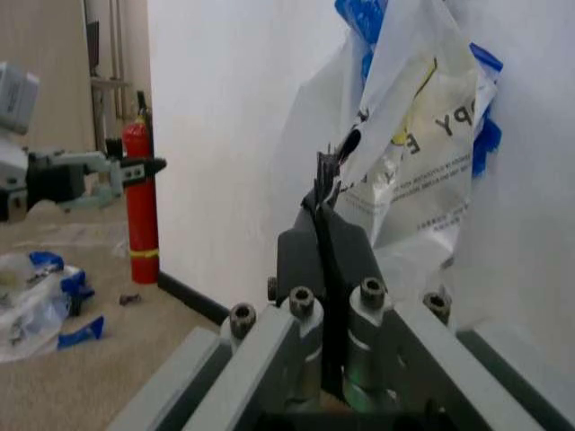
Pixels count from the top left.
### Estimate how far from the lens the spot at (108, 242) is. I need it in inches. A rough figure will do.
It's about 53 in away.

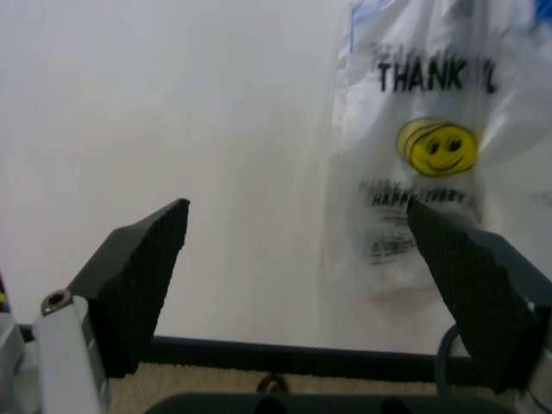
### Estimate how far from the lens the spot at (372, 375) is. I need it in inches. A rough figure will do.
It's about 22 in away.

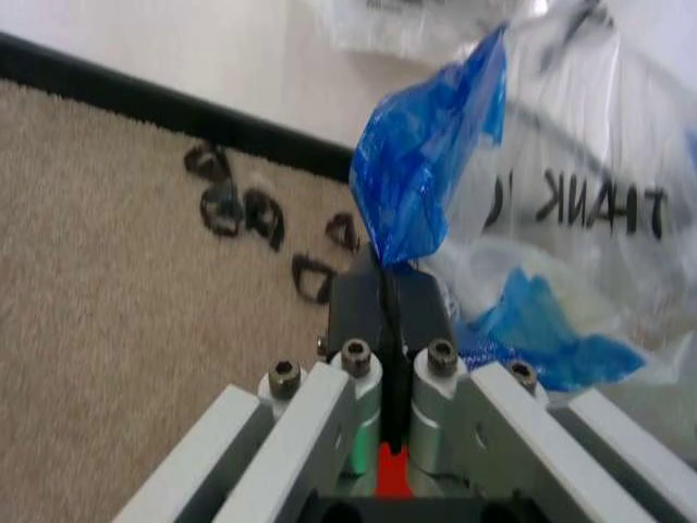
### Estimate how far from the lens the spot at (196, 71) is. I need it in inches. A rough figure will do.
It's about 18 in away.

